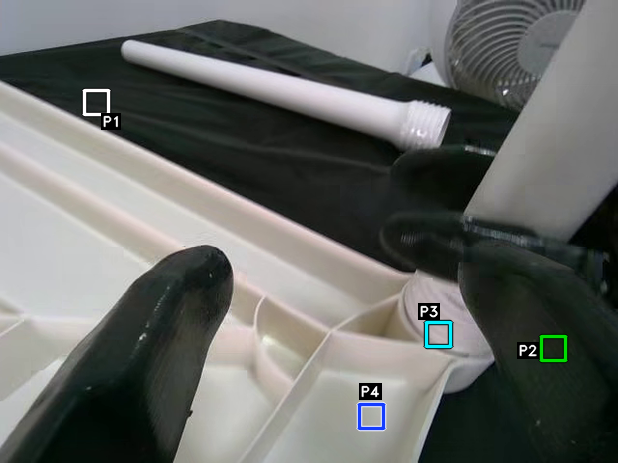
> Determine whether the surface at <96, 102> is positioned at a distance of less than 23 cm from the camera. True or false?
False
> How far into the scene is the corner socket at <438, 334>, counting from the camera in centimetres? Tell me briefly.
17.2 cm or so.
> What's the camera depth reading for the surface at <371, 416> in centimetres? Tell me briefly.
Maybe 16.7 cm.
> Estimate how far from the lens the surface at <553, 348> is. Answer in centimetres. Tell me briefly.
It's roughly 6.7 cm from the lens.
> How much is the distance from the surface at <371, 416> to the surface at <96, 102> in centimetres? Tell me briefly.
35.3 cm or so.
